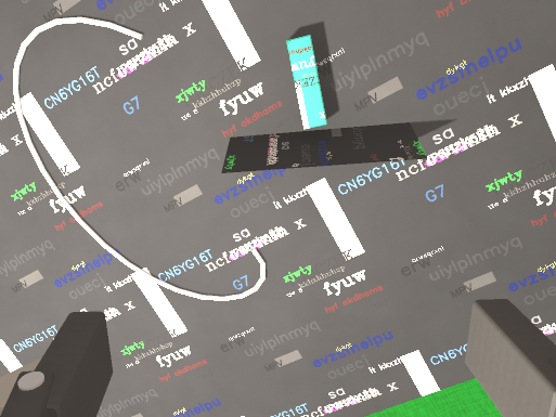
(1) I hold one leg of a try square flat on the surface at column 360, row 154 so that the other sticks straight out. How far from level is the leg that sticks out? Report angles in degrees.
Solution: 16
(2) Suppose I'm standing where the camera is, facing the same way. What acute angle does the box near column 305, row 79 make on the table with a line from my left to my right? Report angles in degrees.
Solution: 78
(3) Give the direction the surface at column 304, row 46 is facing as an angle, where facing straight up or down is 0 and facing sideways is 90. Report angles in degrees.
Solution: 0
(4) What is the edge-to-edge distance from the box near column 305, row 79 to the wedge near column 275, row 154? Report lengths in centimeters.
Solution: 0.5
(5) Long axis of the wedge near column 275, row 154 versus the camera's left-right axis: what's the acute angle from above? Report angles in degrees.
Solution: 5
